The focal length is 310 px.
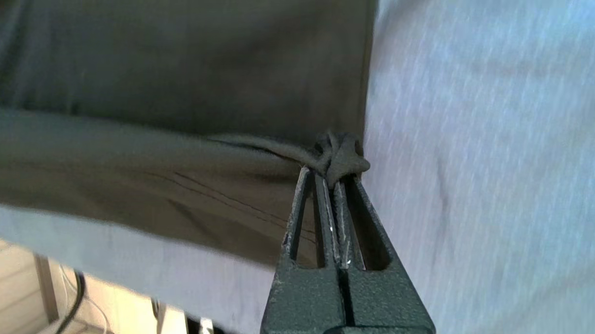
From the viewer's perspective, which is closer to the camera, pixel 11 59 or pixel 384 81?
pixel 384 81

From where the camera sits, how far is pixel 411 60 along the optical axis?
16.6 cm

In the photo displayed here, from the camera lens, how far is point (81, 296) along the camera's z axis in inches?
52.97

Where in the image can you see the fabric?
(342, 155)

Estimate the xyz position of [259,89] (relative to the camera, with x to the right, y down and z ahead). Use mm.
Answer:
(-22, -46, 186)

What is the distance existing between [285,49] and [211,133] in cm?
7.1

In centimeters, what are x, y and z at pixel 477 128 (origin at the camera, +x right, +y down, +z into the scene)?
(9.3, -2.0, 16.1)

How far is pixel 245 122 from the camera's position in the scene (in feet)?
0.64

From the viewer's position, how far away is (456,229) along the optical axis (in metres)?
0.18

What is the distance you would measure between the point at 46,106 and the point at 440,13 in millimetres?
281

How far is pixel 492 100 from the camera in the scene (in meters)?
0.15

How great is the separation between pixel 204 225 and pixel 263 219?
57 millimetres

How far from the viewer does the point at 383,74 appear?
171 millimetres

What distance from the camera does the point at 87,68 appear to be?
22.3 cm

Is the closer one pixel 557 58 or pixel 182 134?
pixel 557 58

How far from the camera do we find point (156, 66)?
0.667 ft

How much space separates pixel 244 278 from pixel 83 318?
1581 millimetres
